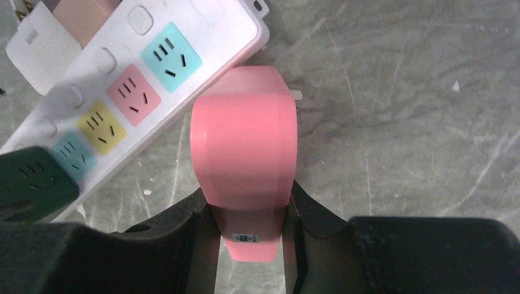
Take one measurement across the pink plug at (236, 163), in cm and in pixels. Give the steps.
Physical span: about 3.3 cm
Edge pixels: (192, 163), (295, 163)
Span in pixels = 295 - 192 = 103 px
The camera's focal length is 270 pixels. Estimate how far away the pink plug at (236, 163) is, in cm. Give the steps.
Depth = focal length * physical span / span in pixels = 270 * 3.3 / 103 = 8.7 cm
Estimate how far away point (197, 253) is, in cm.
8.6
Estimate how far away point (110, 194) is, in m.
0.27
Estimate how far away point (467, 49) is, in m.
0.17
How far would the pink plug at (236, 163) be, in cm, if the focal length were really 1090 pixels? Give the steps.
Depth = focal length * physical span / span in pixels = 1090 * 3.3 / 103 = 34.9 cm
